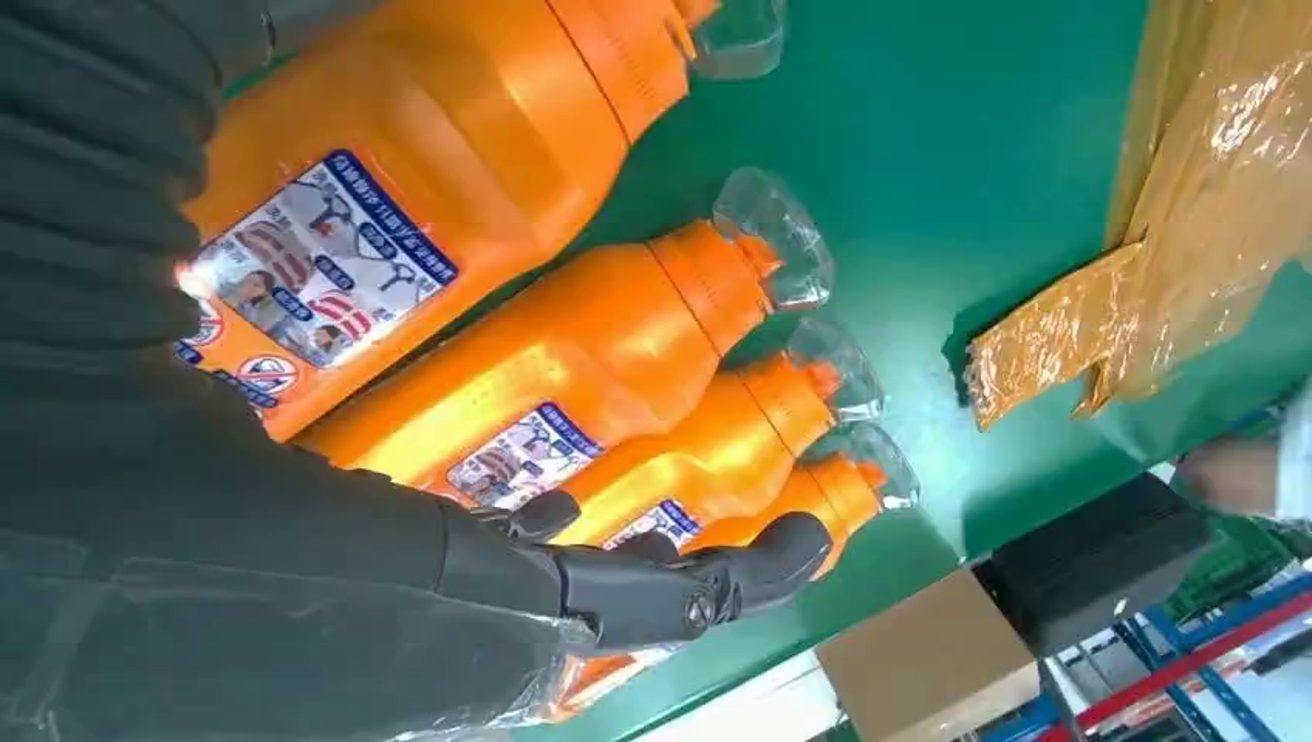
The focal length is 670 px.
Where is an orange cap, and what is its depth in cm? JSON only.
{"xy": [717, 271], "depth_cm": 25.4}
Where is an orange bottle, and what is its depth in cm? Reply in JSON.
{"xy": [416, 158], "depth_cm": 17.0}
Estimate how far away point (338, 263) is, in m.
0.180
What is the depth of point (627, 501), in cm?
32.1
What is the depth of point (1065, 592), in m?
0.728
